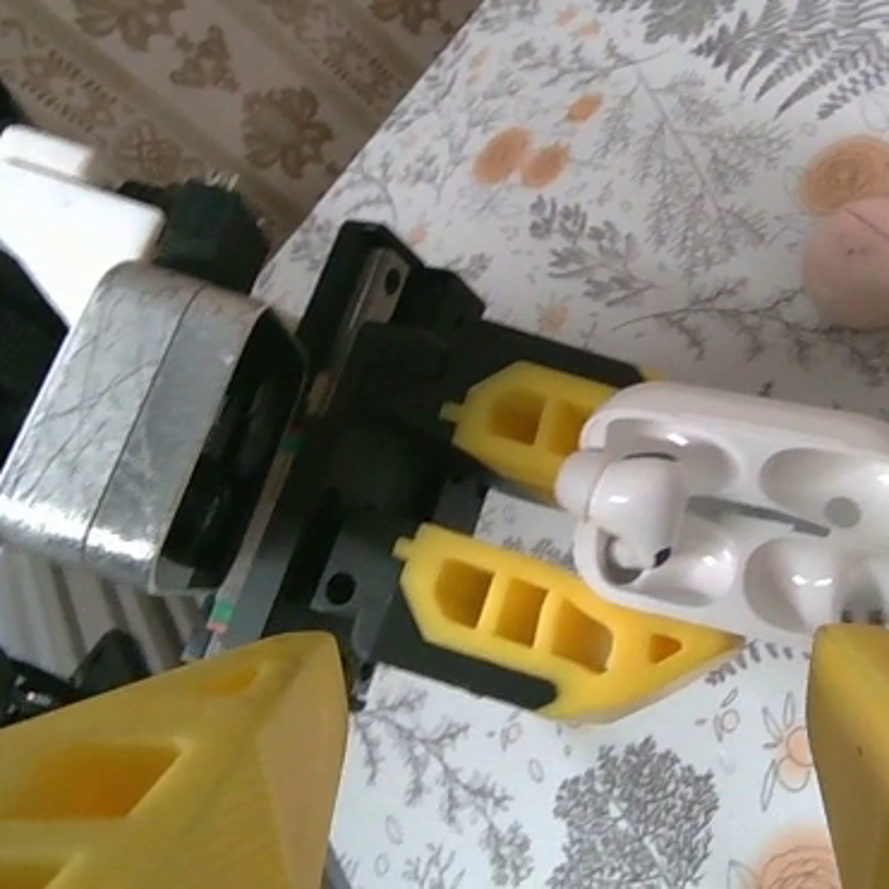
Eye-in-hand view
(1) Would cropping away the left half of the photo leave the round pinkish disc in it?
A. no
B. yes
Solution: B.
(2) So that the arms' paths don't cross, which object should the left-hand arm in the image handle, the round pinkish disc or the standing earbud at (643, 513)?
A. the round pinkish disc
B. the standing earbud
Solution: B.
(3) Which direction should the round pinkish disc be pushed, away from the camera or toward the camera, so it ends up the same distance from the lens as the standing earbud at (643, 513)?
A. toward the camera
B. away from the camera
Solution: A.
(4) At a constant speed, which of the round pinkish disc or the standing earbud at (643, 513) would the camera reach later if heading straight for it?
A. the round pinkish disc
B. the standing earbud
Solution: A.
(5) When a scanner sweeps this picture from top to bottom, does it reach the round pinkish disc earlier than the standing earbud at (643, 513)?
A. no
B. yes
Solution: B.
